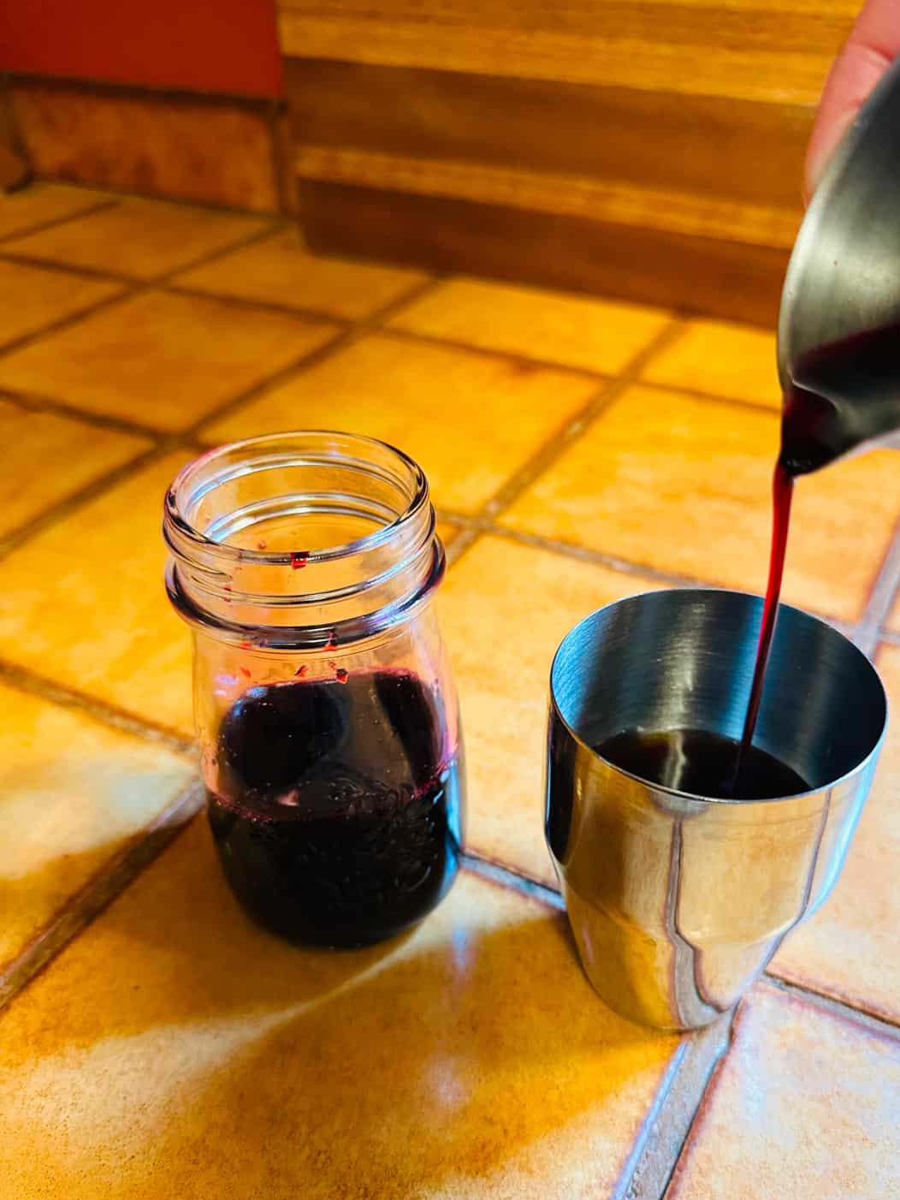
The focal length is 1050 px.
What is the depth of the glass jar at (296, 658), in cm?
37.3
